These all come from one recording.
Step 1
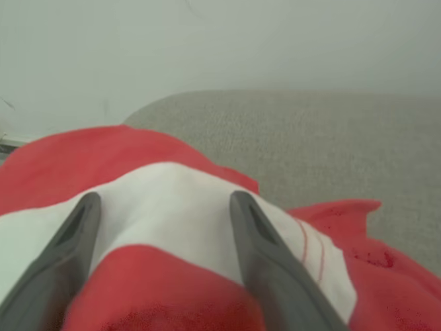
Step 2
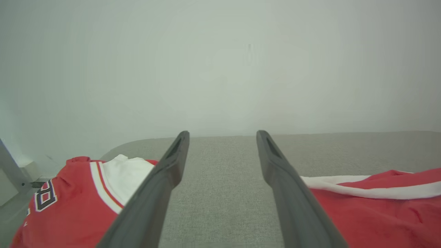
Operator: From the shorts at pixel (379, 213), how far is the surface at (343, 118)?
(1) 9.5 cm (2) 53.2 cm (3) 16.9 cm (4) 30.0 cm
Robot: 2
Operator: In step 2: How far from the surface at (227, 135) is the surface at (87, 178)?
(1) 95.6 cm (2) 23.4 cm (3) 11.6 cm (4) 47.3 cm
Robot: 4
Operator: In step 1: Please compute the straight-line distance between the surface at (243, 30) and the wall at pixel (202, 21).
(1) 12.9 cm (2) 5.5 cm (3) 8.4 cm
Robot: 2
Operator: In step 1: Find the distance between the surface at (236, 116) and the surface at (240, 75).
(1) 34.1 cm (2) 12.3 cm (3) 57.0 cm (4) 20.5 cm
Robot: 4
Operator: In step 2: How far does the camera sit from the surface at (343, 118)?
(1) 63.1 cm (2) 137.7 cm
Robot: 1
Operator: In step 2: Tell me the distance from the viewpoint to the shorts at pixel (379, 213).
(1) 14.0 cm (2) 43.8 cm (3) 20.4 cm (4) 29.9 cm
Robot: 3
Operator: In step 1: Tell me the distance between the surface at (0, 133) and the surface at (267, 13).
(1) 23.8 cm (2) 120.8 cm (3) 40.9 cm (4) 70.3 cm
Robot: 4
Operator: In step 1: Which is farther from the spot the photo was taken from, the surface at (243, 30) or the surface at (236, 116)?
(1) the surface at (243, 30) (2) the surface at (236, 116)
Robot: 1
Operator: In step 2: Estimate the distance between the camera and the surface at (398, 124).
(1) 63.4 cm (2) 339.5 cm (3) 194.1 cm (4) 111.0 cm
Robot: 1
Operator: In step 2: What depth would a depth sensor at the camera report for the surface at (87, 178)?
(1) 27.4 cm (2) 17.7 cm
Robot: 1
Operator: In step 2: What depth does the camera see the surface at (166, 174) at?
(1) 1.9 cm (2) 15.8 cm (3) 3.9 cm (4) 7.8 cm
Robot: 4
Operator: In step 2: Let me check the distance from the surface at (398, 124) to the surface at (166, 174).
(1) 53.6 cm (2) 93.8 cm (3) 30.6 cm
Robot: 2
